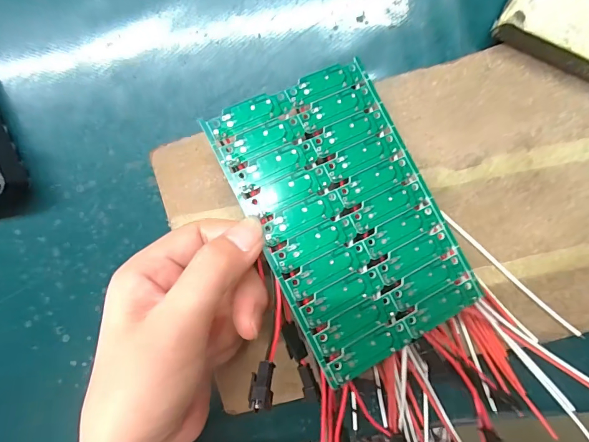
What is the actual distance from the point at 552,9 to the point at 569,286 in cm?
14.9

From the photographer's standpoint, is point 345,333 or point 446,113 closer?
point 345,333

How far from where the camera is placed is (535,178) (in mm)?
212

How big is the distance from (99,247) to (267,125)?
12.4 centimetres

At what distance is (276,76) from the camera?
20.4cm

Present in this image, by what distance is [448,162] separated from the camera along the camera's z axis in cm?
21.0

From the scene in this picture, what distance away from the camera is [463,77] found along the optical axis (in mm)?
203

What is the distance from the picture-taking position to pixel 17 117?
0.668 ft

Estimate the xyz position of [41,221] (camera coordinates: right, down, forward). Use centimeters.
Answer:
(-15.0, 0.1, 20.6)

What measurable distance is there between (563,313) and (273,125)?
0.199m

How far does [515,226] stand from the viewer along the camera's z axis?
21.5 cm

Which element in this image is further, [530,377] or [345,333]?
[530,377]

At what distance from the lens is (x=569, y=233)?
216 millimetres

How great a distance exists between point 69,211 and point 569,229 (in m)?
0.289

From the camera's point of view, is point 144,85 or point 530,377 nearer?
point 144,85

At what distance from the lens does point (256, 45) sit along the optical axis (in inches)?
7.88

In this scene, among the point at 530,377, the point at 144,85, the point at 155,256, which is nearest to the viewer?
the point at 155,256

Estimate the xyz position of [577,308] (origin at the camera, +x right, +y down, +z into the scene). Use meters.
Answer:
(0.164, 0.051, 0.221)

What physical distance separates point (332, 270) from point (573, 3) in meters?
0.174

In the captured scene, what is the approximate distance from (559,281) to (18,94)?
1.091 ft

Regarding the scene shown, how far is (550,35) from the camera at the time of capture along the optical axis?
0.186m

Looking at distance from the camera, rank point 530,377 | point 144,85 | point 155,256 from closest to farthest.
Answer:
point 155,256, point 144,85, point 530,377

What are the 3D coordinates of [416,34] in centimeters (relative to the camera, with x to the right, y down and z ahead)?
(6.7, -10.3, 20.5)
